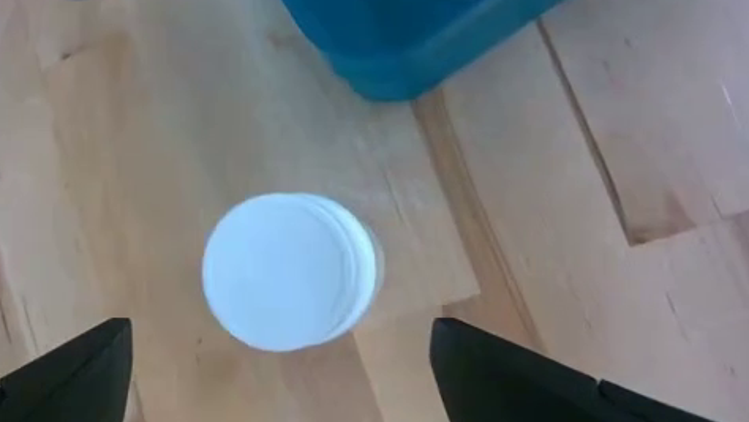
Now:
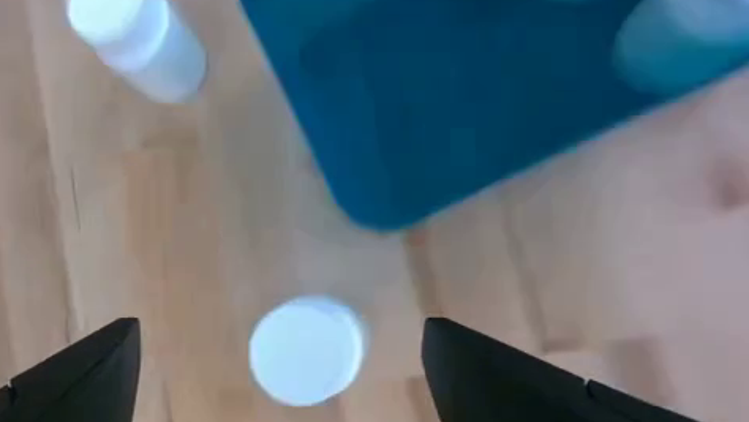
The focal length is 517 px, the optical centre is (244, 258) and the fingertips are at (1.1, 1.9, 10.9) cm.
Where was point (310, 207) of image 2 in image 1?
[289, 92]
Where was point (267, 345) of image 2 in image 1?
[222, 264]
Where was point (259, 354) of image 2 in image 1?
[215, 282]
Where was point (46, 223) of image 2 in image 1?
out of view
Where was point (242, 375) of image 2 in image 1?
[215, 327]
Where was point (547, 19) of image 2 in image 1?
out of view
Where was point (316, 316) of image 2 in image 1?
[296, 216]
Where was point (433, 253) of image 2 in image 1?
[457, 126]
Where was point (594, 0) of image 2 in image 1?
out of view
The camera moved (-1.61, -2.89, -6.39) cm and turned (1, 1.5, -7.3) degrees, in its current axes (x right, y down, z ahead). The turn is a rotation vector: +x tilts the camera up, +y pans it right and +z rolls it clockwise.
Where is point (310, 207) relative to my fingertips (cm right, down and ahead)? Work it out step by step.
Match in image 1: (289, 92)
Lens distortion: small
Corrected for the turn = (289, 92) rotated by (-1, -1.5, 7.3) degrees = (295, 108)
Shift in y = 108 − 207 = -99 px
Pixels from centre = 108 − 258 = -150 px
Depth = (focal length × move down − pixels from centre × move ahead) / shift = (517 × (-2.89) − (-150) × (-6.39)) / (-99) = (-1494.13 − 958.5) / (-99) = -2452.63 / (-99) = 24.8 cm
Right of the camera = (x − centre x) × depth / focal length = (310 − 244) × 24.8 / 517 = 3.2 cm
Down from the camera = (y − centre y) × depth / focal length = (207 − 258) × 24.8 / 517 = -2.4 cm
From the fingertips = (right, down, depth) − fingertips = (3.2, -2.4, 24.8) − (1.1, 1.9, 10.9) = (2.1, -4.3, 13.9) cm
Would the fingertips close on that exact spot? no
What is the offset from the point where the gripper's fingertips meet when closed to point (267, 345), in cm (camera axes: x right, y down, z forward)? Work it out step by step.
Match in image 1: (222, 264)
Lens distortion: small
Corrected for the turn = (222, 264) rotated by (-1, -1.5, 7.3) degrees = (207, 269)
Shift in y = 269 − 345 = -76 px
Pixels from centre = 269 − 258 = 11 px
Depth = (focal length × move down − pixels from centre × move ahead) / shift = (517 × (-2.89) − 11 × (-6.39)) / (-76) = (-1494.13 − (-70.29)) / (-76) = -1423.84 / (-76) = 18.7 cm
Right of the camera = (x − centre x) × depth / focal length = (267 − 244) × 18.7 / 517 = 0.8 cm
Down from the camera = (y − centre y) × depth / focal length = (345 − 258) × 18.7 / 517 = 3.1 cm
From the fingertips = (right, down, depth) − fingertips = (0.8, 3.1, 18.7) − (1.1, 1.9, 10.9) = (-0.3, 1.2, 7.8) cm
Would the fingertips close on that exact spot? no
